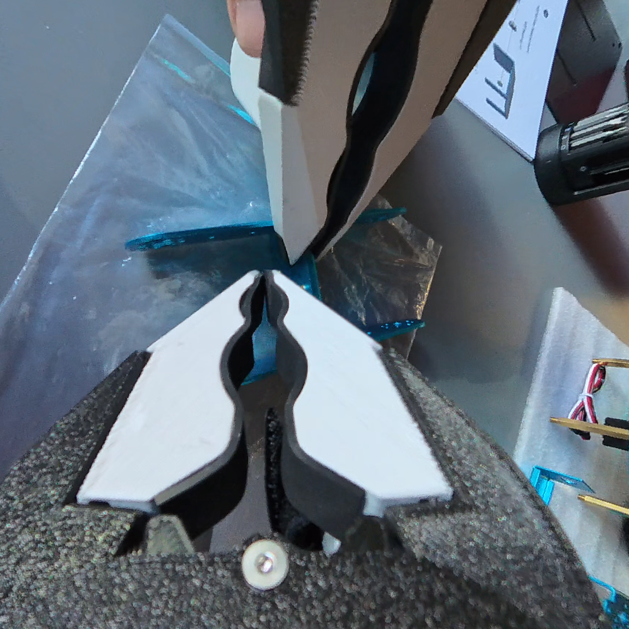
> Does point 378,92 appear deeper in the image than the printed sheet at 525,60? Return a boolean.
False
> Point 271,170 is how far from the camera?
Around 12.4 centimeters
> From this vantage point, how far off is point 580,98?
Around 32.6 centimeters
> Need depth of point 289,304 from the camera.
Around 11.3 centimeters
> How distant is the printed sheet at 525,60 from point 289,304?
Around 28.1 centimeters
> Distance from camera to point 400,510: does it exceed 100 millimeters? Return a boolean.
False
